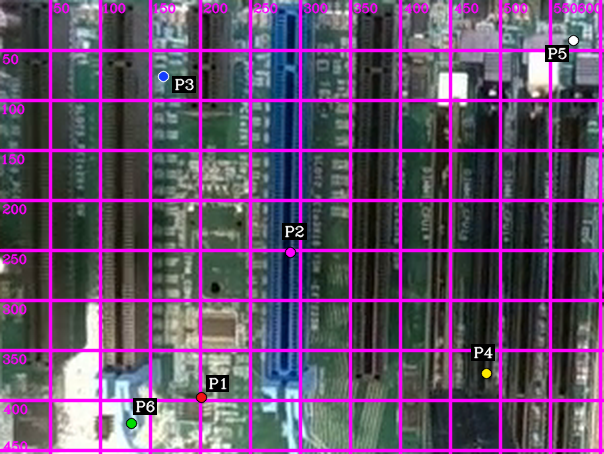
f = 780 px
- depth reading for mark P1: 205 millimeters
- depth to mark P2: 191 millimeters
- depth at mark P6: 197 millimeters
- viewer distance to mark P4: 192 millimeters
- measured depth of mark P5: 182 millimeters
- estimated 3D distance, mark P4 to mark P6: 87 millimeters
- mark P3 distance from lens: 197 millimeters
